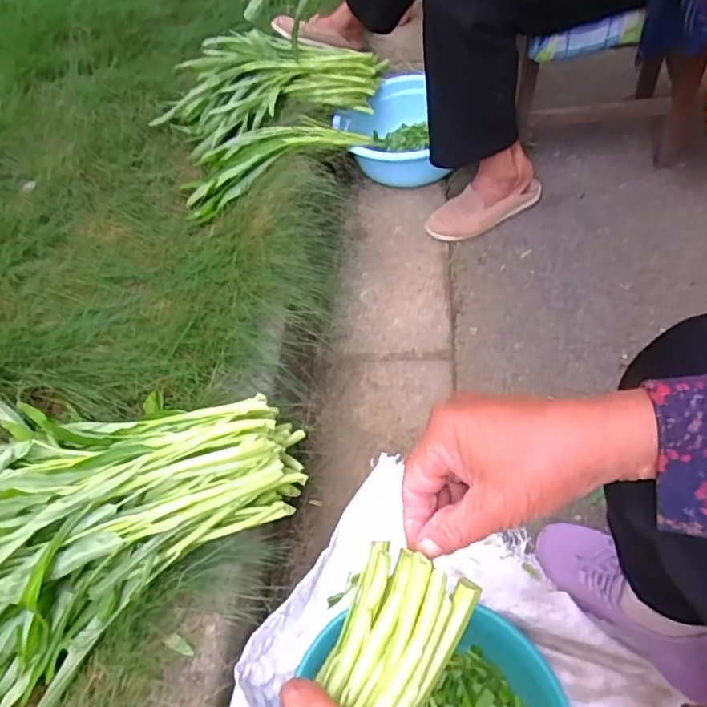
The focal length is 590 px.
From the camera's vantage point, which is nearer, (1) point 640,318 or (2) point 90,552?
(2) point 90,552

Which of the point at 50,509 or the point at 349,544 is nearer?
the point at 50,509

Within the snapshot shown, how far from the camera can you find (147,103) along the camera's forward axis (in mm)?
1414

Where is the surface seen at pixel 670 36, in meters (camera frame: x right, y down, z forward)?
(0.481, -0.481, 0.889)

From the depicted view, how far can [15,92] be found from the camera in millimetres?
1501

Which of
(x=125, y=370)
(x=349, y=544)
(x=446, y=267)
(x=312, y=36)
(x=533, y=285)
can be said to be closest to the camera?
(x=349, y=544)

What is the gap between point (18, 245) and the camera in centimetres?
115.6

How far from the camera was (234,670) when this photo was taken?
65.8cm

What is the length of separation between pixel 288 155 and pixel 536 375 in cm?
62.1

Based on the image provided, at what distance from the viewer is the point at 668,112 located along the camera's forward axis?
3.583ft

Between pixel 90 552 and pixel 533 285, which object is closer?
pixel 90 552

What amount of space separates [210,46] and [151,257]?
553 mm

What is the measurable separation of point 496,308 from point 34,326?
2.644ft

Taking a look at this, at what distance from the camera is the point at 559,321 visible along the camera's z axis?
38.86 inches

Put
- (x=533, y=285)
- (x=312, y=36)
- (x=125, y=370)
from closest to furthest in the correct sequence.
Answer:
(x=125, y=370)
(x=533, y=285)
(x=312, y=36)

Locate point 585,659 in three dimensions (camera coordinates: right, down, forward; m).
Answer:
(0.264, 0.348, 0.666)

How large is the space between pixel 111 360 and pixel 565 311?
75.1 centimetres

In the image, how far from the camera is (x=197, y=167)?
4.208 feet

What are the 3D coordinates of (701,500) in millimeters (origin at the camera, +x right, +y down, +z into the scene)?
(163, 69, 274)

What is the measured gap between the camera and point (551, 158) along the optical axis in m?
1.246

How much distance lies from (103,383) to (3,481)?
0.246 meters

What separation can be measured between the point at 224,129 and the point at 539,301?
756mm

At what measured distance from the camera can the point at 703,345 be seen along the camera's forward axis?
0.381 m
